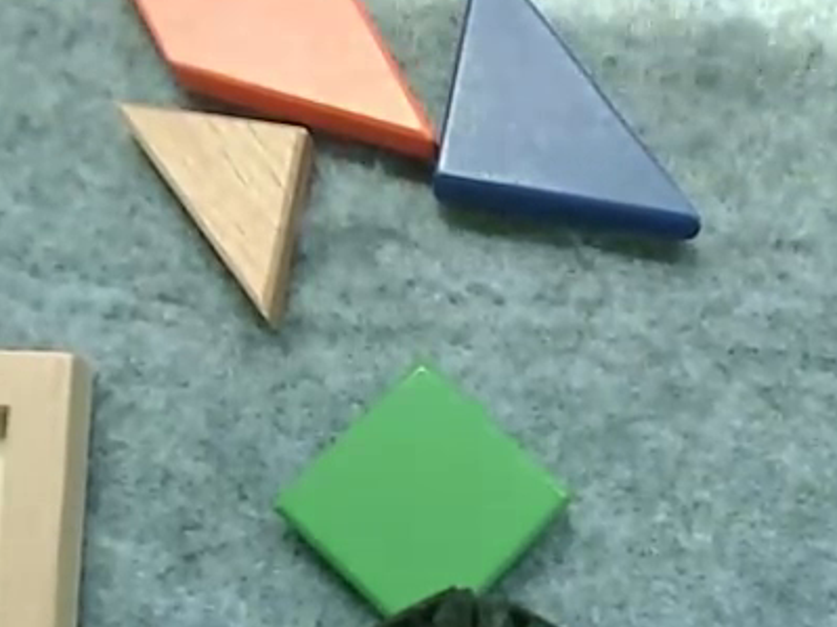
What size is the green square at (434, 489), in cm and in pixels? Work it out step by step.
Real size ≈ 3.5 cm
Edge pixels: (346, 578), (495, 429)
Size in the image = √((495 - 346)² + (578 - 429)²) = 211 px
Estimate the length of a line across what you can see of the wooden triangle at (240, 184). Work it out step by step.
Real size ≈ 2.5 cm
Edge pixels: (194, 218), (310, 134)
Size in the image = √((310 - 194)² + (218 - 134)²) = 143 px
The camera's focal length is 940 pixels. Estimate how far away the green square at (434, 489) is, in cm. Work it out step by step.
Depth = focal length · real size / size in the image = 940 · 3.5 / 211 = 15.6 cm
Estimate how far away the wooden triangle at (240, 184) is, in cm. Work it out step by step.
Depth = focal length · real size / size in the image = 940 · 2.5 / 143 = 16.4 cm
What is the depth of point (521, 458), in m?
0.16
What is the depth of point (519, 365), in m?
0.17
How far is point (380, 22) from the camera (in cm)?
18.1
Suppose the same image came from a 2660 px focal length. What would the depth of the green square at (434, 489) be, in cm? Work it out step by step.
Depth = focal length · real size / size in the image = 2660 · 3.5 / 211 = 44.1 cm
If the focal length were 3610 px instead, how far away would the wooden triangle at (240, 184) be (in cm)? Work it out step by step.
Depth = focal length · real size / size in the image = 3610 · 2.5 / 143 = 63.1 cm
